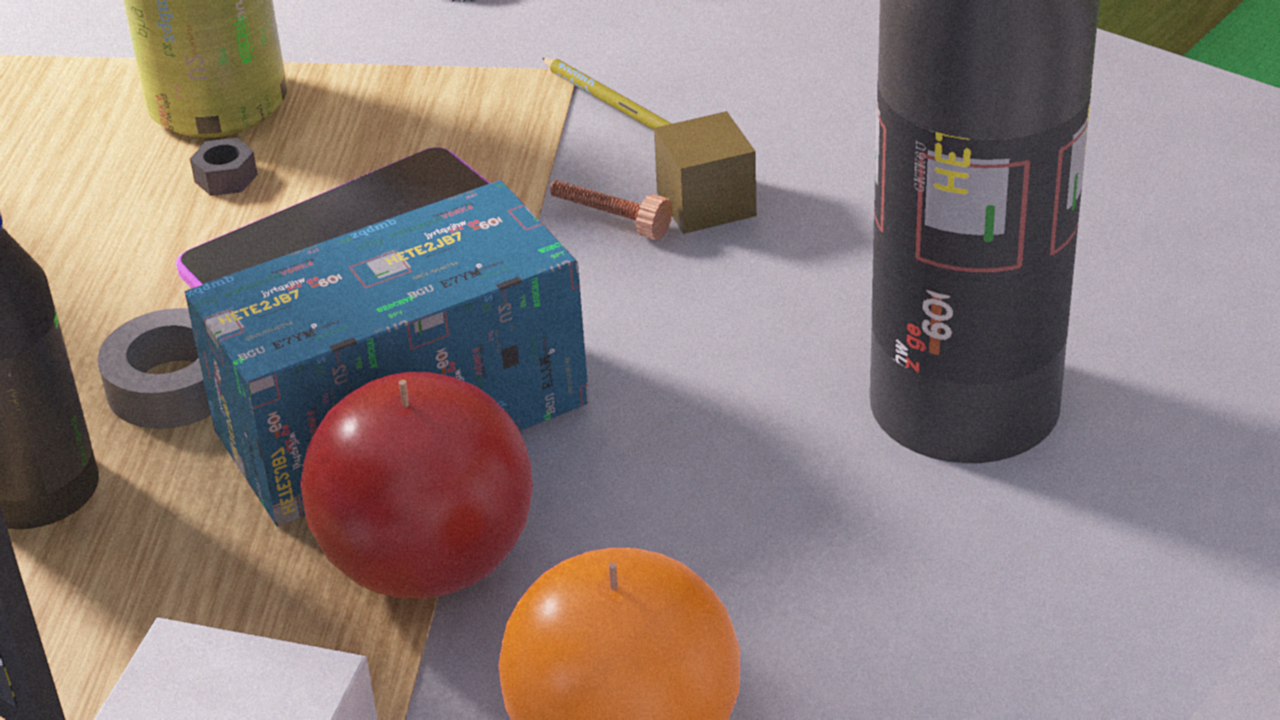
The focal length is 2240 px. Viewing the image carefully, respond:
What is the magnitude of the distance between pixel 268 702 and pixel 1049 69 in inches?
13.16

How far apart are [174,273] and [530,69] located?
21.9 cm

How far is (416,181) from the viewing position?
1018 mm

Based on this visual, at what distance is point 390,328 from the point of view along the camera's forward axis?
0.830 meters

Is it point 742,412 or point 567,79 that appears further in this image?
point 567,79

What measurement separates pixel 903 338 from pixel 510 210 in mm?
164

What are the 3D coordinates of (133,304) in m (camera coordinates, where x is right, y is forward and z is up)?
(-0.219, 0.969, 0.024)

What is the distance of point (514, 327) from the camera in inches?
33.84

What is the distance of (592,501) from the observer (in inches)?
33.89

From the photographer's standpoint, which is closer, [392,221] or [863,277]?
[392,221]

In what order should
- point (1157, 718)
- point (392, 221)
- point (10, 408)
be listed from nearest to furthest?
point (1157, 718) < point (10, 408) < point (392, 221)

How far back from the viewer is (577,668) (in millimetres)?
706

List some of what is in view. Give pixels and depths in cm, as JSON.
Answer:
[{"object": "box", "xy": [388, 318], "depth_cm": 83.4}]

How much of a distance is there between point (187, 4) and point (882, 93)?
1.219ft

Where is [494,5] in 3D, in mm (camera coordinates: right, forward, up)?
(-75, 1156, 183)

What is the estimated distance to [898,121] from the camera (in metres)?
0.790

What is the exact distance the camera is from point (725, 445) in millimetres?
883

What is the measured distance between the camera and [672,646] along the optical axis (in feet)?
2.328
